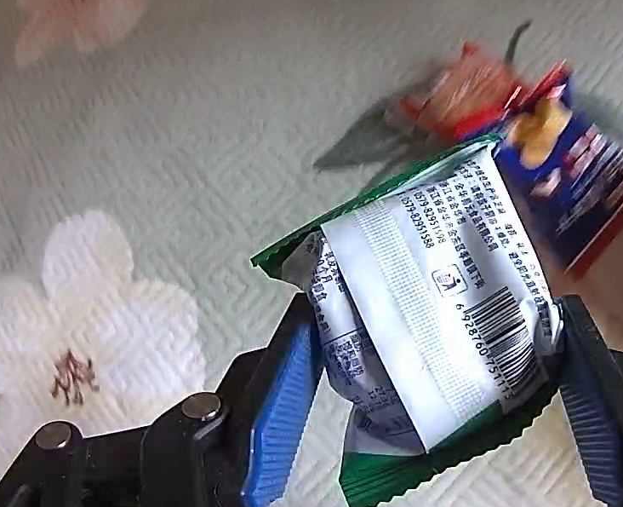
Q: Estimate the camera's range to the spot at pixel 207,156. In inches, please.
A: Its depth is about 14.0 inches.
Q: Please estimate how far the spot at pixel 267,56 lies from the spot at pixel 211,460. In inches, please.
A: The distance is about 13.6 inches.
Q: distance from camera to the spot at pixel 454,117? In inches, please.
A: It's roughly 12.3 inches from the lens.
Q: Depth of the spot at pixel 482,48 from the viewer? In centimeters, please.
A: 35.5 centimeters from the camera.
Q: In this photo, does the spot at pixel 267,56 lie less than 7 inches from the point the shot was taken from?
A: No
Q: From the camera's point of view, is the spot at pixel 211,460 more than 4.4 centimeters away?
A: Yes
